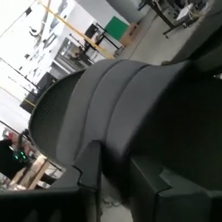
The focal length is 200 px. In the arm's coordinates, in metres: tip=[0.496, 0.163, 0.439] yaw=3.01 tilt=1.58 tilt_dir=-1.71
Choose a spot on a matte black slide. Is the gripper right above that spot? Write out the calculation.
Matte black slide: at (141, 105)
Spot straight below the gripper: (111, 147)
Gap right in the image ≈ 0.028 m
Gap up in the image ≈ -0.009 m, ignoring height (the point only appears above the landing spot because of the viewpoint)
Image right, in the arm's axes = (cos(yaw), sin(yaw)) = (cos(3.01), sin(3.01)) = (-0.991, 0.131)
Image up, in the arm's axes = (-sin(yaw), cos(yaw)) = (-0.131, -0.991)
Move = gap right × image right + gap up × image up = 0.028 × (-0.991, 0.131) + (-0.009) × (-0.131, -0.991) = (-0.027, 0.013) m
Target = tip + move = (0.496, 0.163) + (-0.027, 0.013) = (0.469, 0.176) m
Distance to move = √((-0.027)² + 0.013²) = 0.030 m
Lined up (within 0.02 m)? 0.030 ≥ 0.02, so no
